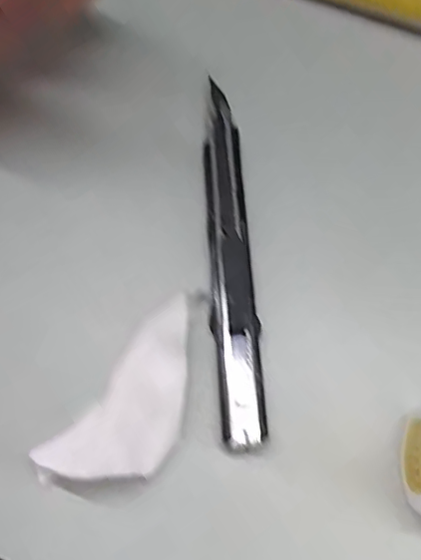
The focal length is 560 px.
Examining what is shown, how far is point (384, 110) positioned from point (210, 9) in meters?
0.086

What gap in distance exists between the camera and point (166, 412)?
18.0cm

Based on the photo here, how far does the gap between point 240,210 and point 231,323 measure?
0.146 feet

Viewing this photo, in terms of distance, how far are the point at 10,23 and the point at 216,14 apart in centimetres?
8.3

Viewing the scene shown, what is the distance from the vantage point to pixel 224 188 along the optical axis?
213 mm

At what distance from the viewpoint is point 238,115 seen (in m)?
0.227

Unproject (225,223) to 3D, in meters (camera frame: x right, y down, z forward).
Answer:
(0.006, -0.021, 0.209)

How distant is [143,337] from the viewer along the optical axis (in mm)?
184

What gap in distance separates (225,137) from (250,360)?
91 millimetres

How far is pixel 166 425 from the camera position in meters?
0.180

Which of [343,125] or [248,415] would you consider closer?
[248,415]

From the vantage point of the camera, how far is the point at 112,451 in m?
0.173

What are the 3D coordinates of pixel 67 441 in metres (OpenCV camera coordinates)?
(-0.044, 0.050, 0.176)

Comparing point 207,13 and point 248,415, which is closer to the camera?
point 248,415

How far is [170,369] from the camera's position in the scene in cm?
18.2

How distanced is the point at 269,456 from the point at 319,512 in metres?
0.024

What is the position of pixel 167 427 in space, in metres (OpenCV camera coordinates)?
(-0.014, 0.048, 0.180)

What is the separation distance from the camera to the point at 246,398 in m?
0.187

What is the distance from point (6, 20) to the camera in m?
0.218
